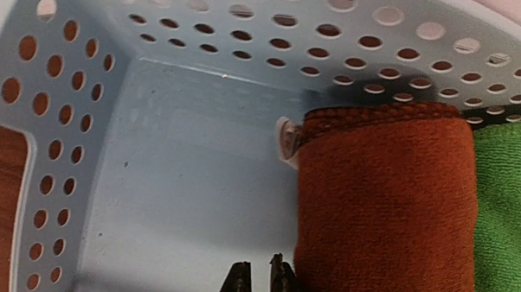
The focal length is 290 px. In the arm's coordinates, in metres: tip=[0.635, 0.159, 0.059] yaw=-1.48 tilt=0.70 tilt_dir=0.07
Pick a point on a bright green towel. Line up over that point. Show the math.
Bright green towel: at (507, 191)
Where the gripper would land: (260, 257)
Offset right in the image ~ 0.101 m
Offset up in the image ~ 0.021 m
Image right, in the arm's axes = (cos(yaw), sin(yaw)) = (cos(-1.48), sin(-1.48)) = (0.091, -0.996)
Image up, in the arm's axes = (-sin(yaw), cos(yaw)) = (0.996, 0.091)
Move = offset right * image right + offset up * image up = 0.101 * (0.091, -0.996) + 0.021 * (0.996, 0.091) = (0.030, -0.099) m
New position = tip + move = (0.635, 0.159) + (0.030, -0.099) = (0.665, 0.060) m
Distance to move = sqrt(0.030**2 + (-0.099)**2) = 0.103 m
Lined up to begin with (within 0.02 m)? 0.103 >= 0.02, so no
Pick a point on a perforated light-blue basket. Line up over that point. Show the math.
Perforated light-blue basket: at (176, 38)
Where the gripper would land: (260, 257)
Offset right in the image ~ -0.034 m
Offset up in the image ~ 0.093 m
Image right, in the arm's axes = (cos(yaw), sin(yaw)) = (cos(-1.48), sin(-1.48)) = (0.091, -0.996)
Image up, in the arm's axes = (-sin(yaw), cos(yaw)) = (0.996, 0.091)
Move = offset right * image right + offset up * image up = -0.034 * (0.091, -0.996) + 0.093 * (0.996, 0.091) = (0.090, 0.042) m
New position = tip + move = (0.635, 0.159) + (0.090, 0.042) = (0.725, 0.201) m
Distance to move = sqrt(0.090**2 + 0.042**2) = 0.099 m
Lined up to begin with (within 0.02 m)? 0.099 >= 0.02, so no
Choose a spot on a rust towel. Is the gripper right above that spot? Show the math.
Rust towel: at (388, 202)
Where the gripper would land: (260, 257)
Offset right in the image ~ 0.037 m
Offset up in the image ~ 0.025 m
Image right, in the arm's axes = (cos(yaw), sin(yaw)) = (cos(-1.48), sin(-1.48)) = (0.091, -0.996)
Image up, in the arm's axes = (-sin(yaw), cos(yaw)) = (0.996, 0.091)
Move = offset right * image right + offset up * image up = 0.037 * (0.091, -0.996) + 0.025 * (0.996, 0.091) = (0.028, -0.035) m
New position = tip + move = (0.635, 0.159) + (0.028, -0.035) = (0.663, 0.124) m
Distance to move = sqrt(0.028**2 + (-0.035)**2) = 0.045 m
Lined up (within 0.02 m)? 0.045 >= 0.02, so no
